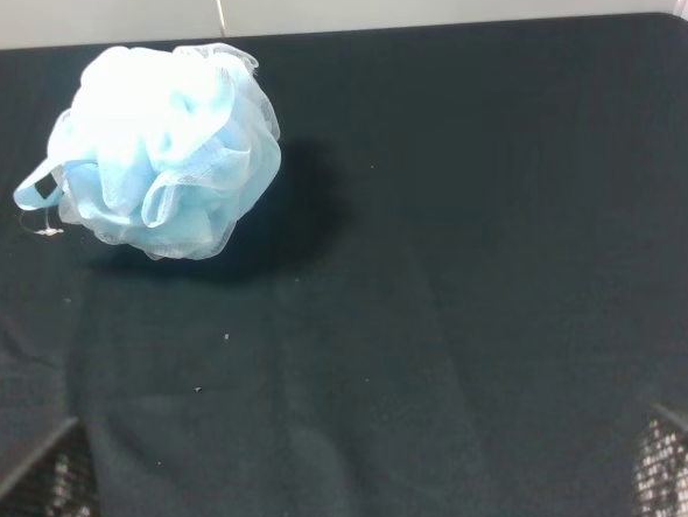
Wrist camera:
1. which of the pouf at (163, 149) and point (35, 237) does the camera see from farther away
Point (35, 237)
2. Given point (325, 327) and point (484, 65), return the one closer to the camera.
Point (325, 327)
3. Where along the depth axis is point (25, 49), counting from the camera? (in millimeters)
630mm
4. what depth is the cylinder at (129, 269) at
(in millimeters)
I can't find the cylinder in this picture.
